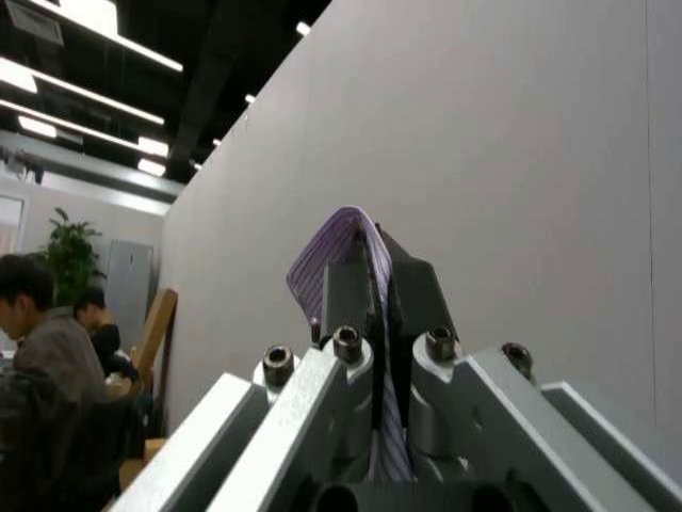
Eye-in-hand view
Give me the range from the camera to the spot at (622, 319). No need to be exact. Spell it out.
Fifty-four centimetres
From this vantage point, how far off is the spot at (629, 297)? No need to be exact. Spell it out.
Fifty-three centimetres
If you stretched a string from the spot at (629, 297) straight to the spot at (667, 371), how long would it be? No need to be exact. Spell it out.
Nine centimetres
whats closer to the camera the spot at (384, 217) or the spot at (628, 254)
The spot at (628, 254)
Find the distance between the spot at (628, 254) and the spot at (301, 235). No need to be exact. Spell it out.
One hundred twelve centimetres
